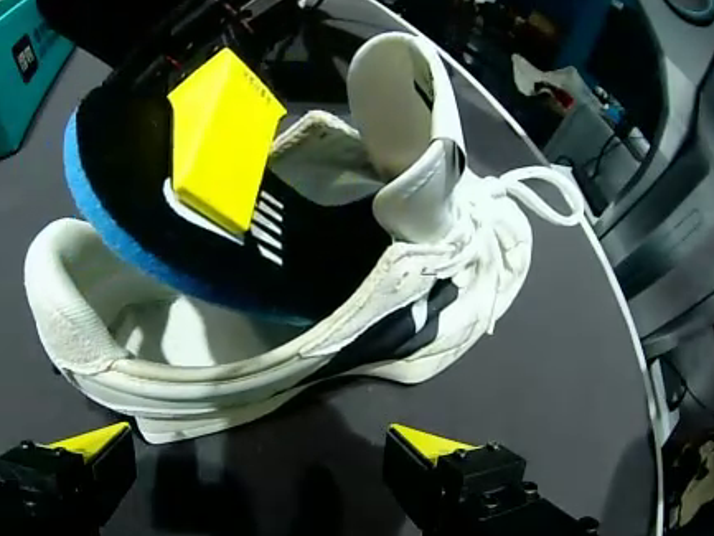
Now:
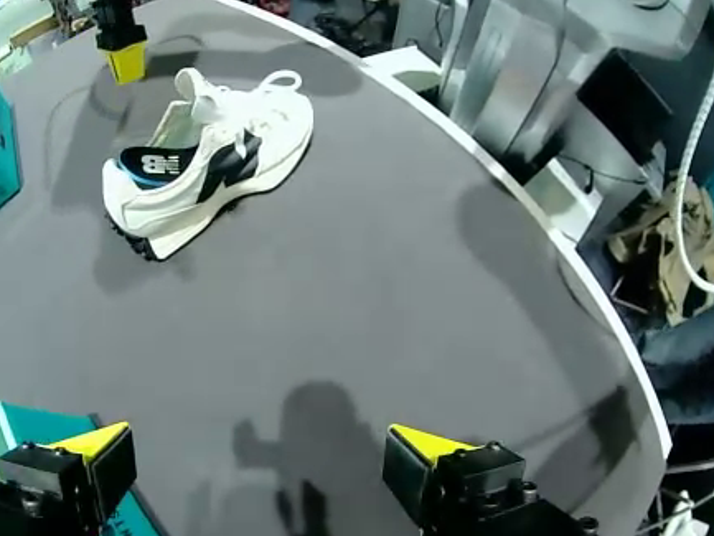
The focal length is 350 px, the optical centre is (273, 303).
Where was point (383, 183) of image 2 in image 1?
[560, 422]
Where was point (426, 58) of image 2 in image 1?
[575, 190]
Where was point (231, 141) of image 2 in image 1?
[419, 294]
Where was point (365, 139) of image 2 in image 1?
[558, 326]
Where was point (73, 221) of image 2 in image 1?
hidden
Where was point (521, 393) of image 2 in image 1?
out of view
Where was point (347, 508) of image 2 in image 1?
out of view
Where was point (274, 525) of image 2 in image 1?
out of view
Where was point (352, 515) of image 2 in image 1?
out of view
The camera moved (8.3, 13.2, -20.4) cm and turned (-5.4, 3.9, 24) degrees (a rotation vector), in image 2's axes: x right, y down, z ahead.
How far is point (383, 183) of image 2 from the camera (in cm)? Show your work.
Match in image 1: (560, 422)
Lens distortion: too large to triangulate
Depth by eye ≈ 41.2 cm
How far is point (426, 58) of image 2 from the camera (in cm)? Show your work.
Match in image 1: (575, 190)
Lens distortion: too large to triangulate
Depth by eye ≈ 88.3 cm
